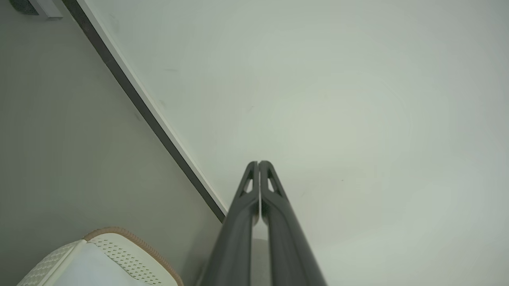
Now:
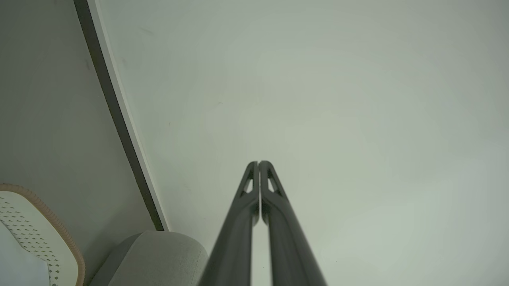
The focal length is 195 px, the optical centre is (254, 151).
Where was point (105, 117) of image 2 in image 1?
[164, 154]
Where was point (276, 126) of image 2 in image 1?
[314, 108]
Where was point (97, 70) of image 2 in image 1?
[145, 118]
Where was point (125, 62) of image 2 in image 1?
[162, 102]
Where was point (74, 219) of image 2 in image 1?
[165, 245]
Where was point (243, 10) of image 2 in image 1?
[242, 11]
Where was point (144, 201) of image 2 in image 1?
[217, 217]
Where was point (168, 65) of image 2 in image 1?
[196, 90]
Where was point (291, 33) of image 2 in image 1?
[295, 10]
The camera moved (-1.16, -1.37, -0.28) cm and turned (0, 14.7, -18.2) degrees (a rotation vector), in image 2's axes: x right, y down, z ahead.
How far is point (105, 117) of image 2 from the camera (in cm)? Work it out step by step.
In image 1: (164, 154)
Lens distortion: small
Without the rotation = (164, 154) rotated by (0, -14.7, 18.2) degrees = (99, 113)
Shift in x = 99 − 105 = -6 px, too small to triangulate
Depth by eye ≈ 63.7 cm
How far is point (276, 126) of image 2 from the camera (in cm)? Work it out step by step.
In image 1: (314, 108)
Lens distortion: small
Without the rotation = (314, 108) rotated by (0, -14.7, 18.2) degrees = (273, 122)
Shift in y = 122 − 126 = -4 px, too small to triangulate
Depth by eye ≈ 65.9 cm
